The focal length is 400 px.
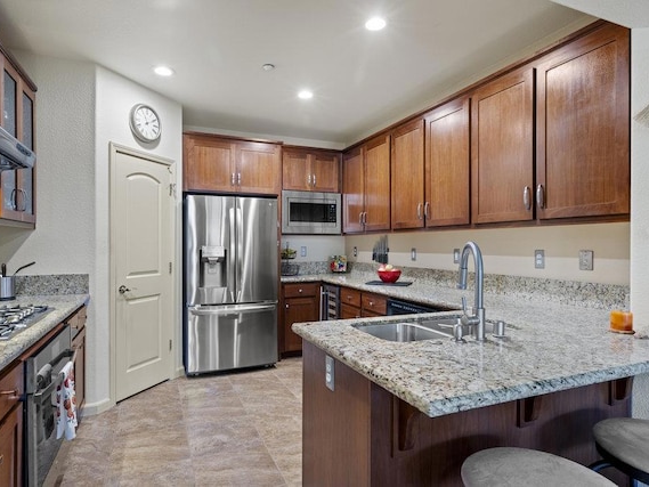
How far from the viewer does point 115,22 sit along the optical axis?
2.34 meters

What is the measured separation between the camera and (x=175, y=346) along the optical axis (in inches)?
145

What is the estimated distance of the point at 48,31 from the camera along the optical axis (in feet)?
8.03

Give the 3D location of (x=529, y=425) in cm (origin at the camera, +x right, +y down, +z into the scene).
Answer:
(72, 64, 142)

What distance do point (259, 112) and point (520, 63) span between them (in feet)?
7.91

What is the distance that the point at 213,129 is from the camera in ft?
14.6

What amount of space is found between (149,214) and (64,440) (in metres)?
1.76

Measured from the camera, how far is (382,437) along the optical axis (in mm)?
1250

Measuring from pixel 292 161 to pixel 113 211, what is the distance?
81.0 inches

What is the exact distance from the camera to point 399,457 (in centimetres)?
127

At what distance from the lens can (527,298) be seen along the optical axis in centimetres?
270

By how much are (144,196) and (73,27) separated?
1314mm

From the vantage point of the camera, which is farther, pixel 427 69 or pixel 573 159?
pixel 427 69

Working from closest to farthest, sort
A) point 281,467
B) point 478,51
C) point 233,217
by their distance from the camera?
point 281,467 < point 478,51 < point 233,217

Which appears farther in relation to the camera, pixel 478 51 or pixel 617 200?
pixel 478 51

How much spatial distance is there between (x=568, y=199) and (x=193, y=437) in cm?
263

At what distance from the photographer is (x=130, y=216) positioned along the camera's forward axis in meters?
3.21

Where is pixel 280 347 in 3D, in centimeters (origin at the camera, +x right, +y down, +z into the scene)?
(-48, 111, 423)

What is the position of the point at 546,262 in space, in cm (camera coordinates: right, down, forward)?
(143, 13, 261)

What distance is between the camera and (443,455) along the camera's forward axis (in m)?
1.32

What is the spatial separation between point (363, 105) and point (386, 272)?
5.28ft

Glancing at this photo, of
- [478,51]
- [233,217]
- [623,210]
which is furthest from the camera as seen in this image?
[233,217]

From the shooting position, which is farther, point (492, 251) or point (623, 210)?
point (492, 251)
